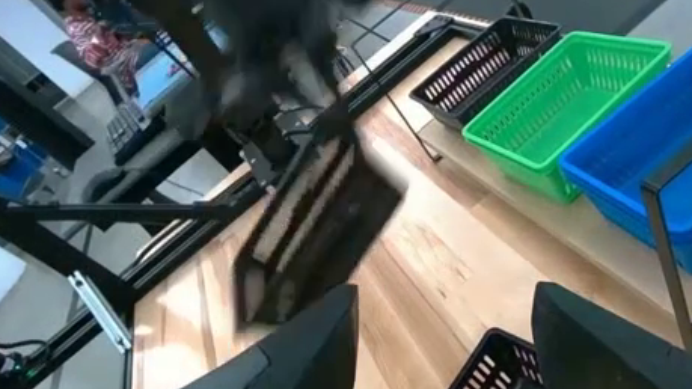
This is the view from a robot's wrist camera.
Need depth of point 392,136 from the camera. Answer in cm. Point 392,136 sits 77.8 cm from the camera.
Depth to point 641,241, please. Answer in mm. The depth of point 641,241 is 336 mm.
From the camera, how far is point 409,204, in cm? The distance from the camera to point 409,204 is 63.0 cm.
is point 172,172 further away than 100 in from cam no
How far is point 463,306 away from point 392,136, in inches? Point 463,306 and point 392,136 sit about 14.9 in from each other.
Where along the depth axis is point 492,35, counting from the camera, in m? The estimated depth of point 492,35 from the camera is 0.599 m.
